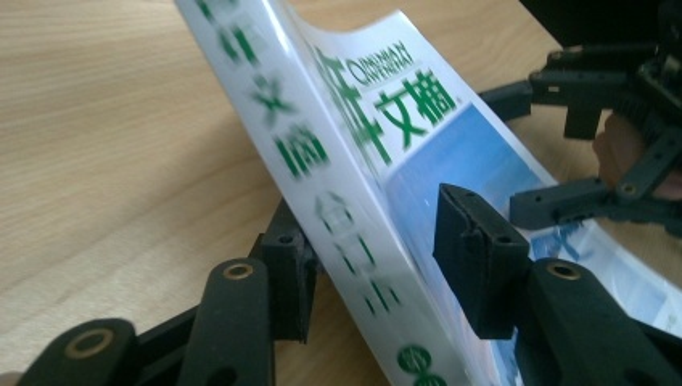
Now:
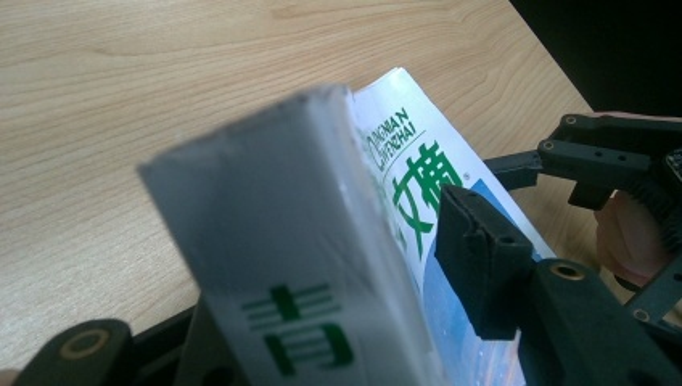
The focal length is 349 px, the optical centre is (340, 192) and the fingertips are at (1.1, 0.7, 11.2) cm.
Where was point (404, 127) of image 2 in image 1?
[401, 56]
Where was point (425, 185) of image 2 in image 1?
[421, 101]
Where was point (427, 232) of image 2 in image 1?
[418, 134]
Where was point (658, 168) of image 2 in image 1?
[633, 79]
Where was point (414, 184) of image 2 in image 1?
[408, 98]
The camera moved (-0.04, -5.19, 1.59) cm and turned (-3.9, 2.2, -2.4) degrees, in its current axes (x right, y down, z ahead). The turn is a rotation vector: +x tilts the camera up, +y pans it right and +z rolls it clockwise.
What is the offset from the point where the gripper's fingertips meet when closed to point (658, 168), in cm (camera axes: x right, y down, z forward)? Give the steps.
In image 1: (633, 79)
Lens distortion: small
Corrected for the turn = (633, 79) rotated by (3.9, -2.2, 2.4) degrees = (622, 68)
Shift in y = 68 - 168 = -100 px
Pixels from centre = 68 - 192 = -124 px
Depth = (focal length * move down - pixels from centre * move ahead) / shift = (349 * (-5.19) - (-124) * 1.59) / (-100) = (-1811.31 - (-197.16)) / (-100) = -1614.15 / (-100) = 16.1 cm
Right of the camera = (x - centre x) * depth / focal length = (658 - 340) * 16.1 / 349 = 14.7 cm
Down from the camera = (y - centre y) * depth / focal length = (168 - 192) * 16.1 / 349 = -1.1 cm
Offset = (right, down, depth) - fingertips = (14.7, -1.1, 16.1) - (1.1, 0.7, 11.2) = (13.6, -1.8, 4.9) cm
Between the fingers? no
